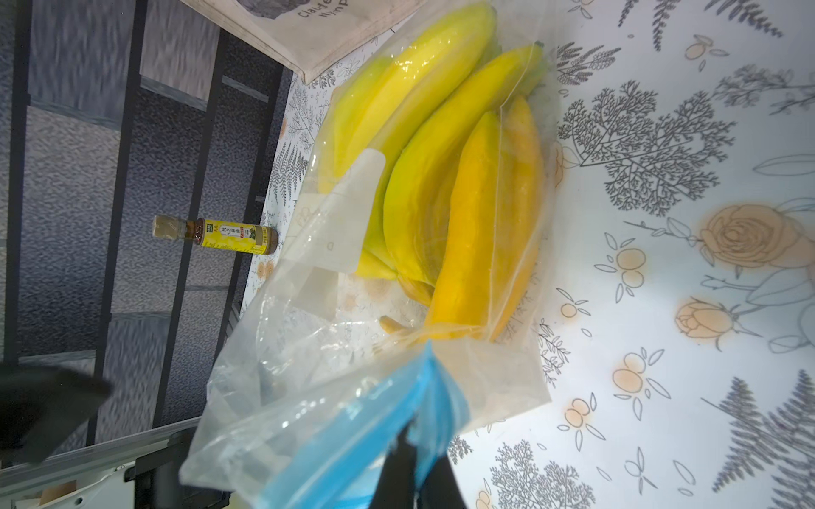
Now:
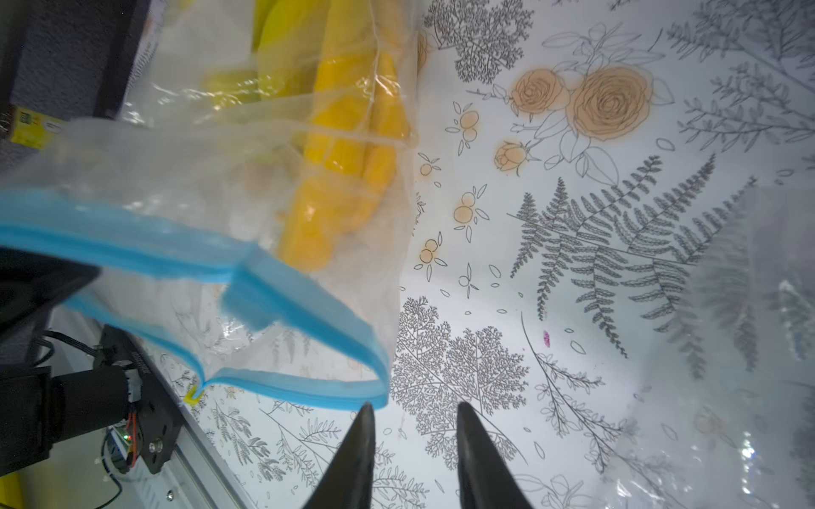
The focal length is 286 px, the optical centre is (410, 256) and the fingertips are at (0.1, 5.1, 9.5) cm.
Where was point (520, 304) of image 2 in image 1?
out of view
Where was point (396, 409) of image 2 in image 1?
out of view
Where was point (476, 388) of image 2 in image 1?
out of view
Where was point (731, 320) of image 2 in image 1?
out of view
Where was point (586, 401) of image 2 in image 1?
out of view
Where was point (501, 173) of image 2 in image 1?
[687, 339]
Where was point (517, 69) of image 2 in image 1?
[708, 201]
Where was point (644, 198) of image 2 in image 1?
out of view
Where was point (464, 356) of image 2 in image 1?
out of view
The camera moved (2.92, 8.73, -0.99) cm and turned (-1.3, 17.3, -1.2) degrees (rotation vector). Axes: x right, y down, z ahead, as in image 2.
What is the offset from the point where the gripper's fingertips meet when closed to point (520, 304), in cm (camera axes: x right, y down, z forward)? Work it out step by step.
Match in image 1: out of view, so can't triangulate
Estimated depth ≈ 17.4 cm
Right of the camera ≈ 6.7 cm
Down from the camera ≈ 2.7 cm
Offset = (right, down, depth) − fingertips = (6.7, 2.7, 17.4) − (0.1, 5.1, 9.5) = (6.6, -2.4, 7.9) cm
If I closed now, would that point be between the fingertips? no
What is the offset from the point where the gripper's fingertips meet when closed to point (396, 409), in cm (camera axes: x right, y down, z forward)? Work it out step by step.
Match in image 1: out of view, so can't triangulate
Estimated depth ≈ 20.3 cm
Right of the camera ≈ -1.0 cm
Down from the camera ≈ 10.2 cm
Offset = (right, down, depth) − fingertips = (-1.0, 10.2, 20.3) − (0.1, 5.1, 9.5) = (-1.1, 5.1, 10.8) cm
If I closed now, would that point be between the fingertips? no
